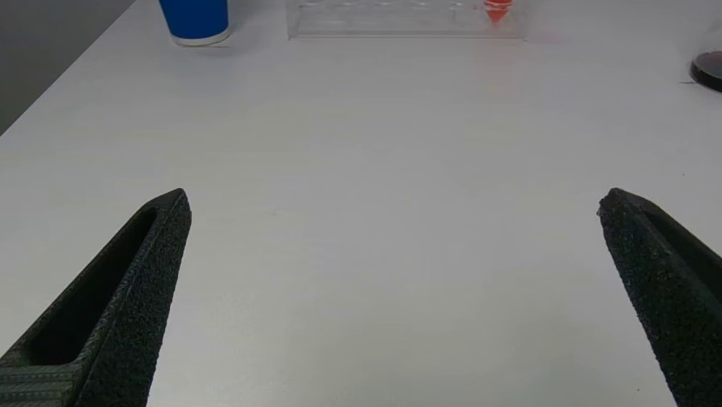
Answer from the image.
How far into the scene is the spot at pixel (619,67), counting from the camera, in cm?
48.0
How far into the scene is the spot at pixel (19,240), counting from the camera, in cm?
30.4
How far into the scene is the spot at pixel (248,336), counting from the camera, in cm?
25.0
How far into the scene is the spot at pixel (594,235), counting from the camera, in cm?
30.4
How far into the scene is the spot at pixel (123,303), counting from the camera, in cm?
8.5
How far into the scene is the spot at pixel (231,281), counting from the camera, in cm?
27.8
